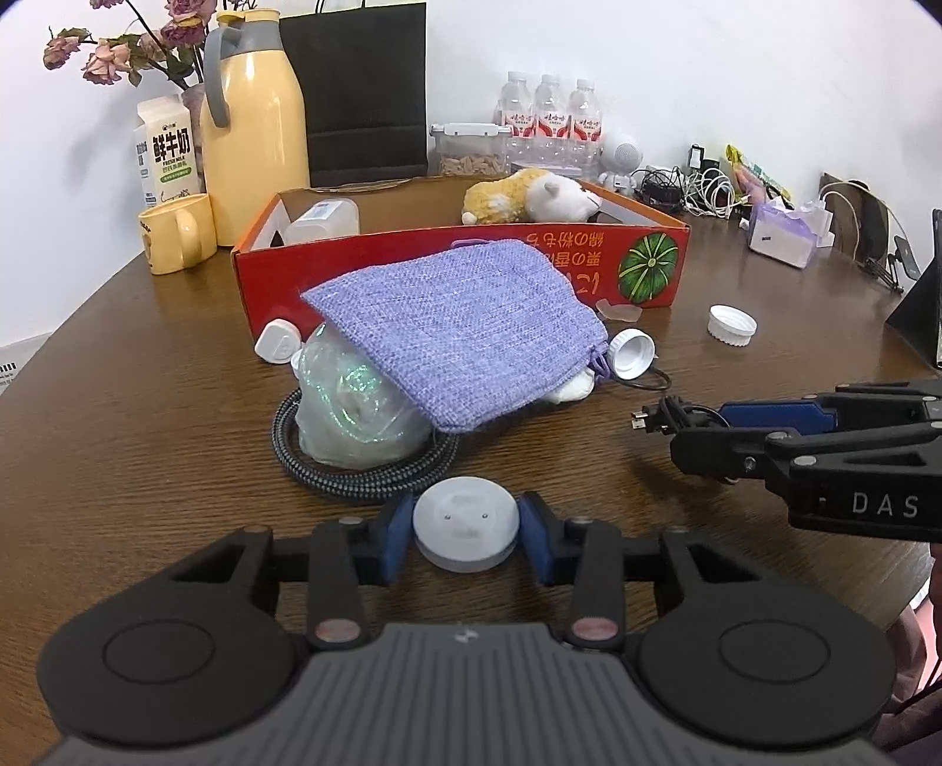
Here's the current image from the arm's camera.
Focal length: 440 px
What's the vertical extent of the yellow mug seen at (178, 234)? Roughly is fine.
7 cm
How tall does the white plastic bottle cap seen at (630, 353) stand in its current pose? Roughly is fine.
3 cm
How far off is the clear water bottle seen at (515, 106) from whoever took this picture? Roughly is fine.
63 cm
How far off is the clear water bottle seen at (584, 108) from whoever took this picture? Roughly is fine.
64 cm
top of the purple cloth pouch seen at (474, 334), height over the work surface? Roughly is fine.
7 cm
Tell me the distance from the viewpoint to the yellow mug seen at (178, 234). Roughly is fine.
39 cm
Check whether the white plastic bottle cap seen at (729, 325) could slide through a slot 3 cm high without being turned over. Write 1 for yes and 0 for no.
1
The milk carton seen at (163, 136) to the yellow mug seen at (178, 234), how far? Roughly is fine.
20 cm
